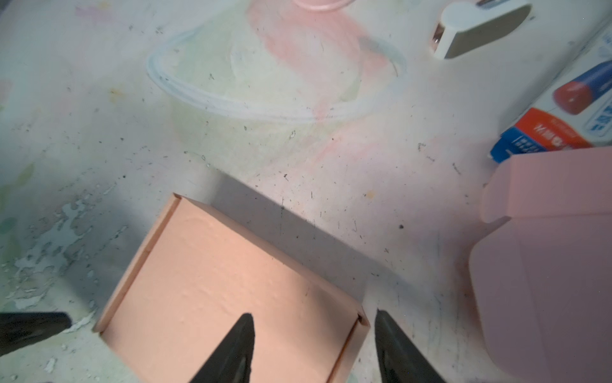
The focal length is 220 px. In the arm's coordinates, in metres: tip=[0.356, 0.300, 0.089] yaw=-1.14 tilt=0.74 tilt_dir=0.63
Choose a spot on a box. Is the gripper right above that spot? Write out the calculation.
Box: pixel (205, 273)
Where the gripper would land: (319, 308)
Error right in the picture ≈ -0.074 m
Error up in the picture ≈ 0.018 m
Picture right, in the arm's axes = (cos(yaw), sin(yaw)) = (cos(-1.14), sin(-1.14)) = (0.418, -0.909)
Picture up, in the arm's axes = (-sin(yaw), cos(yaw)) = (0.909, 0.418)
Move = error right · picture right + error up · picture up = -0.074 · (0.418, -0.909) + 0.018 · (0.909, 0.418) = (-0.015, 0.075) m
Target = tip + move = (0.356, 0.300) + (-0.015, 0.075) = (0.341, 0.375) m
Length of the move = √((-0.015)² + 0.075²) = 0.076 m
Lined up (within 0.02 m)? 0.076 ≥ 0.02, so no
